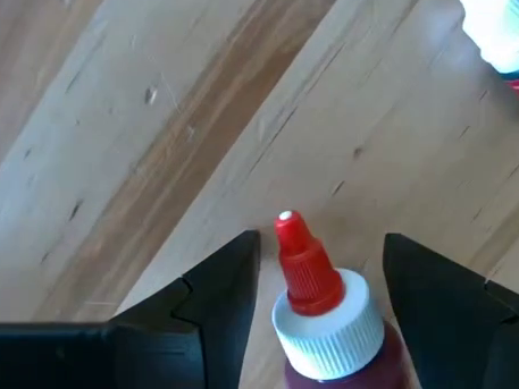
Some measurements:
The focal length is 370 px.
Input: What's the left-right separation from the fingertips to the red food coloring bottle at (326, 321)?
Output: left 2 mm
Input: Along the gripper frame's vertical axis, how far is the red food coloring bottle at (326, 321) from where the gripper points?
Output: down 9 mm
